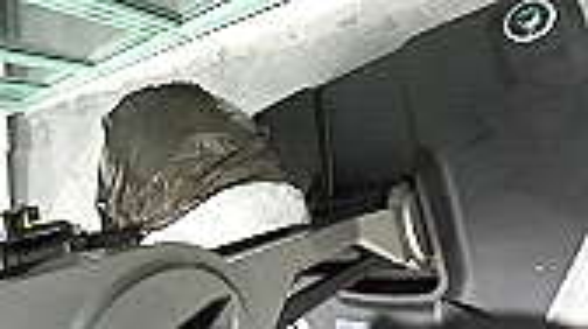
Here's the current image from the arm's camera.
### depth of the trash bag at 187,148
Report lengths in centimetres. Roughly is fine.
about 43cm

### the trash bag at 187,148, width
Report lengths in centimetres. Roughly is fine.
about 23cm

